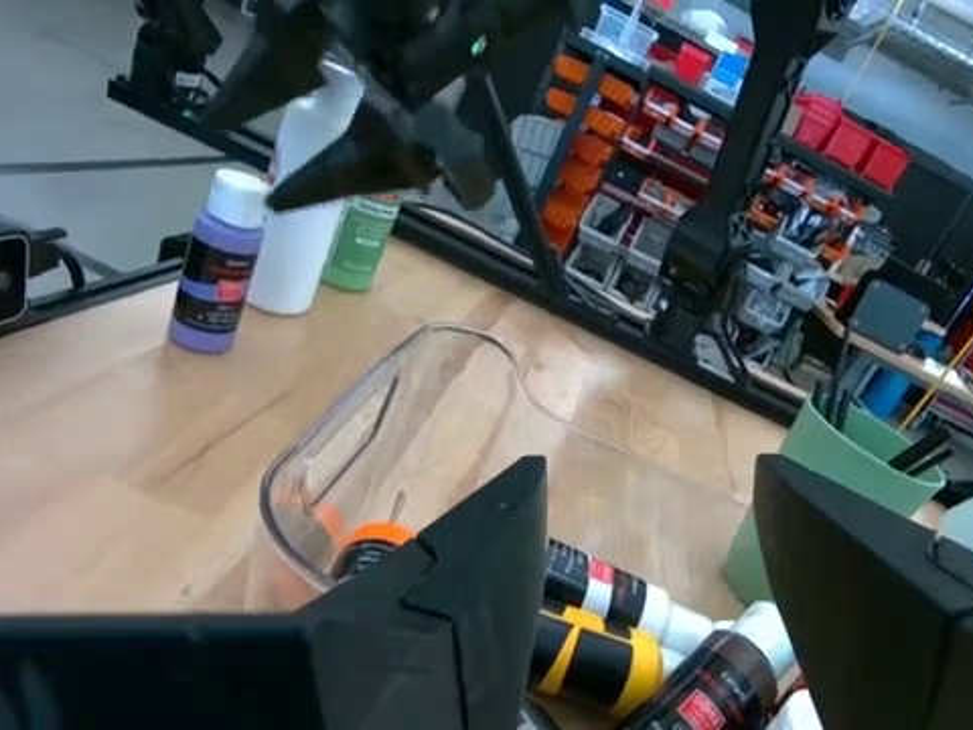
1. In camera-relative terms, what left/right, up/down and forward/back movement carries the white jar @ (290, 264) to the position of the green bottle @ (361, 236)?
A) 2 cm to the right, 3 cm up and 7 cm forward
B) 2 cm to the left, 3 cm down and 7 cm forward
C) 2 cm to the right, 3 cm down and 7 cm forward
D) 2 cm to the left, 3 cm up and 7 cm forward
A
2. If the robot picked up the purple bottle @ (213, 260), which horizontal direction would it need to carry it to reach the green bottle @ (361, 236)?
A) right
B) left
A
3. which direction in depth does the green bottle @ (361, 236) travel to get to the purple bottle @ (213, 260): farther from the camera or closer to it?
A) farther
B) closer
B
